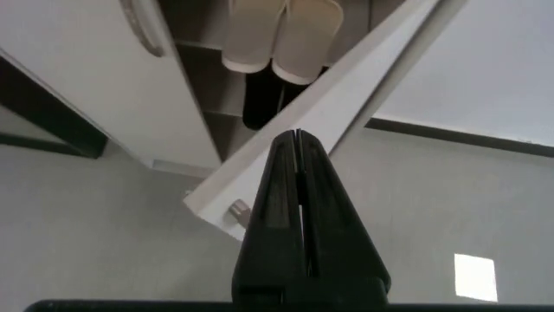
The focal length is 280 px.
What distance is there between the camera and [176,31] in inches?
17.85

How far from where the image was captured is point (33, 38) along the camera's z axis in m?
0.397

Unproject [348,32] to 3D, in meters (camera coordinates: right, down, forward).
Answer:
(0.119, -0.200, 0.456)

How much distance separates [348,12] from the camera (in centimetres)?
44.8

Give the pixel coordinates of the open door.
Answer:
(329, 103)

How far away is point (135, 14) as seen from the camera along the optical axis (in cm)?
31.0

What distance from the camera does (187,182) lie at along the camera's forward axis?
1.025 metres

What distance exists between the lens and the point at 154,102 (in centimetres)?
52.5

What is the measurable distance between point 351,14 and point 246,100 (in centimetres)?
29.2

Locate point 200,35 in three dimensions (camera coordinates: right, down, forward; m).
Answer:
(-0.119, -0.191, 0.450)

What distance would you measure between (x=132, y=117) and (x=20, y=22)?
26.4cm

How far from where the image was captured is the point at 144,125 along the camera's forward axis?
653 millimetres

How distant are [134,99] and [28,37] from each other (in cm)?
16.7

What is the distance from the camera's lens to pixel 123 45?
0.373 meters
